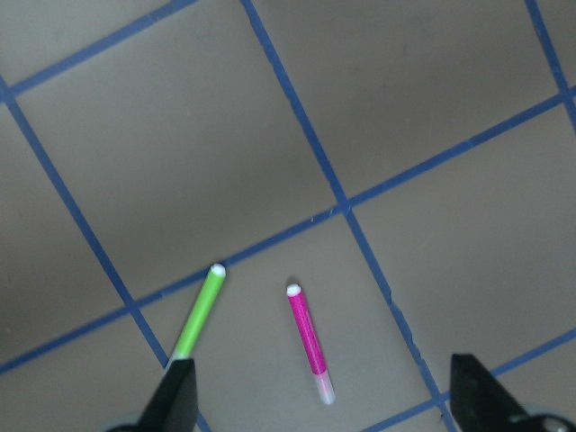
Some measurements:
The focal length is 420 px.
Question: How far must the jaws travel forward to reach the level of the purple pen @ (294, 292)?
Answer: 10.1 inches or so.

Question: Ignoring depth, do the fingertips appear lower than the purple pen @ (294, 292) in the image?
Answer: Yes.

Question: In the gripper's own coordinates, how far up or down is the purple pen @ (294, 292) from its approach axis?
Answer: The gripper should go 1.9 inches down.

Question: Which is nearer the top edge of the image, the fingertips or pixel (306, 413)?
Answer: The fingertips are closer to the top edge than pixel (306, 413).

